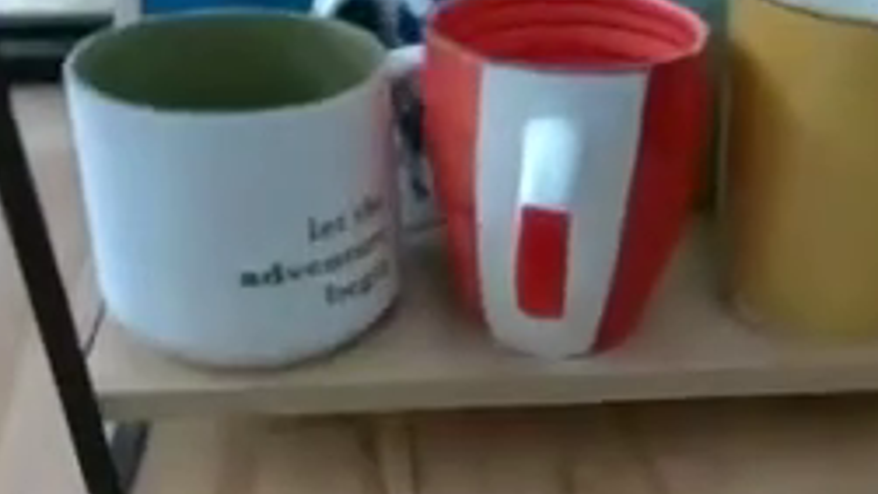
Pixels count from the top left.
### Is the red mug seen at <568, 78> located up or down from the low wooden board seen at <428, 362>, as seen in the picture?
Up.

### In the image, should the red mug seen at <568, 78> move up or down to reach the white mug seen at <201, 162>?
Down.

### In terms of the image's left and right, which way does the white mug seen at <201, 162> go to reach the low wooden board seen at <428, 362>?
Right.

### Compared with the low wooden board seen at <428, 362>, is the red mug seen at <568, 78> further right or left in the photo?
Right.

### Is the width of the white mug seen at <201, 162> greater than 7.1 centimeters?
Yes.

